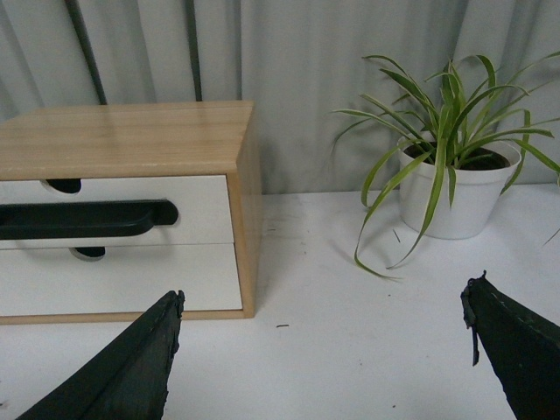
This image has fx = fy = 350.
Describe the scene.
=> A wooden cabinet with a white front and a dark horizontal bar stands on a white surface to the left. A leafy green plant in a white pot is on the right, with a pale grey curtain behind. Two dark gripper fingers reach in from the bottom corners.
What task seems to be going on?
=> Possibly opening or closing a drawer
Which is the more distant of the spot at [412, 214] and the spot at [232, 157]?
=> The spot at [412, 214]
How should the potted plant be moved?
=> Grip the pot, not the leaves
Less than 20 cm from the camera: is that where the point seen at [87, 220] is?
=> No
